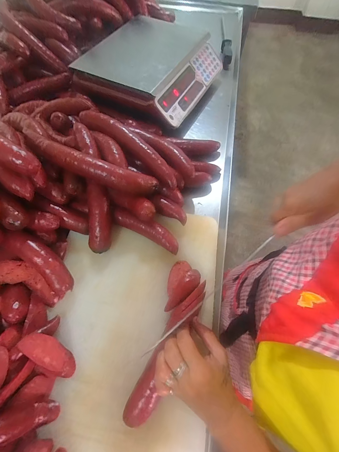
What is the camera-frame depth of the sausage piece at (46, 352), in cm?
30.9
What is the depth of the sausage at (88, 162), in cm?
38.7
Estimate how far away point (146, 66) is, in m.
0.57
